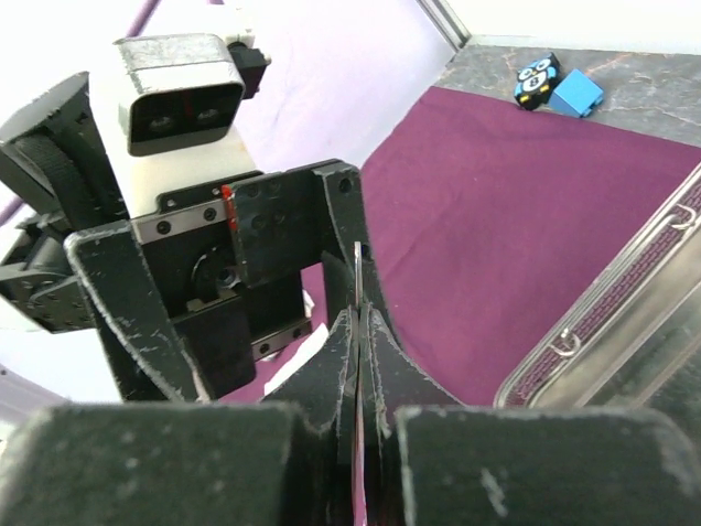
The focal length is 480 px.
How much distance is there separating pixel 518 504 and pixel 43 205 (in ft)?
0.959

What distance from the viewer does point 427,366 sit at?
0.471 meters

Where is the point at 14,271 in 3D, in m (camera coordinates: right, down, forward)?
(-0.197, 0.005, 0.285)

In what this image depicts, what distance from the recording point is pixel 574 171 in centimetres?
46.7

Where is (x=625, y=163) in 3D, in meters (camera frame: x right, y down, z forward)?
(0.254, -0.092, 0.429)

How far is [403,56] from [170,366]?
775 mm

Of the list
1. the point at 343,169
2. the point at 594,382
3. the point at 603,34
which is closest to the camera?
the point at 343,169

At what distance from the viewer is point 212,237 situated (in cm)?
21.5

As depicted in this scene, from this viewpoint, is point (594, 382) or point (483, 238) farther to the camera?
point (483, 238)

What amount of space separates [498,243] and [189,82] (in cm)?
39.1

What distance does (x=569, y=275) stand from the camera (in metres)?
0.412

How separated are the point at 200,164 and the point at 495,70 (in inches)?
23.07

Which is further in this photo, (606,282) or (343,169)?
(606,282)

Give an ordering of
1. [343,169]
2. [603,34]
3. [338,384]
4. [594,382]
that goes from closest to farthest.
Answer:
[338,384] → [343,169] → [594,382] → [603,34]

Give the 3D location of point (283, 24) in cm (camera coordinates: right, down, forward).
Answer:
(-10.2, -36.8, 73.8)

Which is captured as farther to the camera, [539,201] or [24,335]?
[24,335]

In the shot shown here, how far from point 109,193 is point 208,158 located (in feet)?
0.225

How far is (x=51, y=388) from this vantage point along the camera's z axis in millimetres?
861

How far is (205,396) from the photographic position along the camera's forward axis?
0.177 m

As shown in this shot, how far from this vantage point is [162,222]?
19.5 centimetres

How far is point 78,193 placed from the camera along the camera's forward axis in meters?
0.238

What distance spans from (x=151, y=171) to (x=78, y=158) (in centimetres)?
6.0

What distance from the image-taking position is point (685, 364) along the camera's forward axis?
30.6 centimetres
